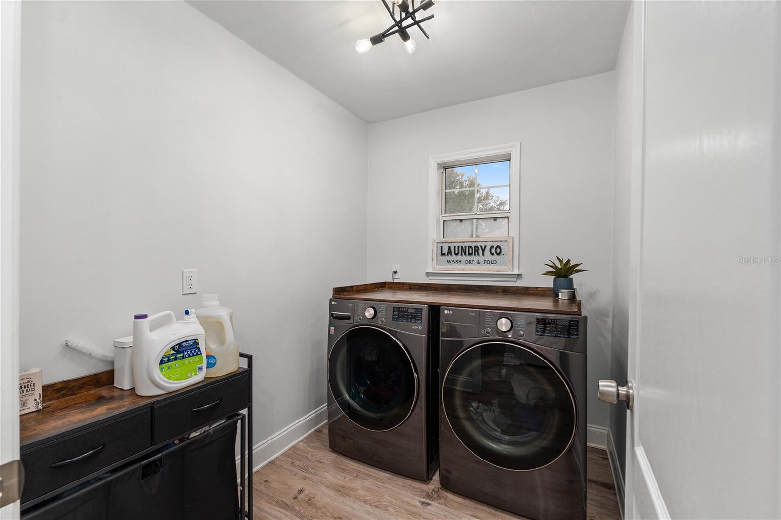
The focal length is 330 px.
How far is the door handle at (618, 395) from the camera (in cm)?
74.0
